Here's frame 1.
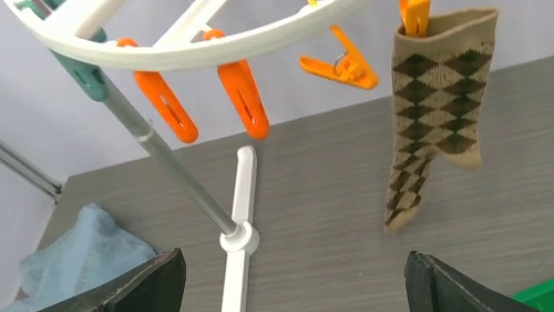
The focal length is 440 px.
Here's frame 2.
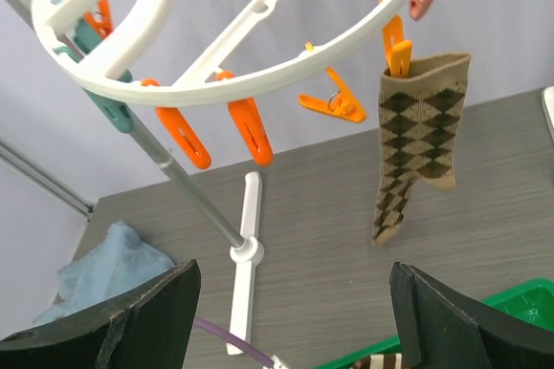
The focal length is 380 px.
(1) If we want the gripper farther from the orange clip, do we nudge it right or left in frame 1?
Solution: left
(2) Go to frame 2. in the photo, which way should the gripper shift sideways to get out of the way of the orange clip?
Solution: left
